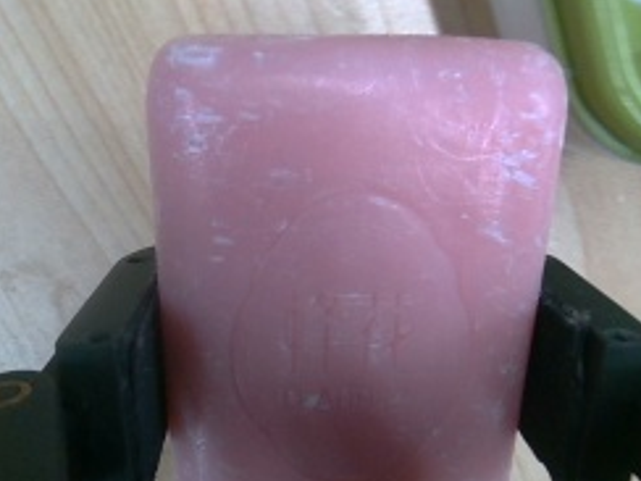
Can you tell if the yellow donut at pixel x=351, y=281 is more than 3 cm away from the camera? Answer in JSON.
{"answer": null}
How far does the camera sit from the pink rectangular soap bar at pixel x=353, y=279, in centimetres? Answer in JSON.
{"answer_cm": 6.2}
